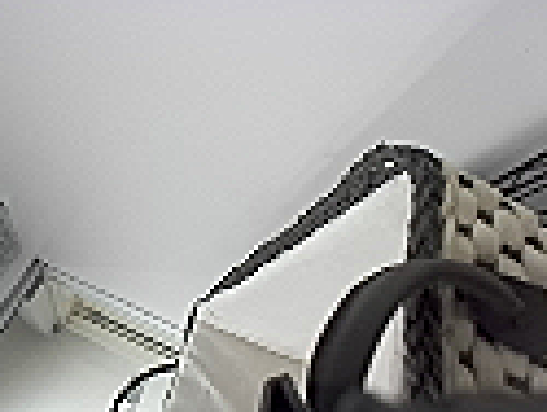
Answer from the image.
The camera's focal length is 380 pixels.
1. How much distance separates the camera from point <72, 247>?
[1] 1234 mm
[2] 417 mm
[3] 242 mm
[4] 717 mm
1
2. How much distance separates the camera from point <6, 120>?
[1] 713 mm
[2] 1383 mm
1
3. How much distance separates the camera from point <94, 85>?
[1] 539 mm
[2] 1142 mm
1
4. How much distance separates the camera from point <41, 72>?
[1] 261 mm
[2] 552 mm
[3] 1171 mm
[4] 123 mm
2
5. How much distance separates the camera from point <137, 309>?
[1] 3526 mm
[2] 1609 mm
2
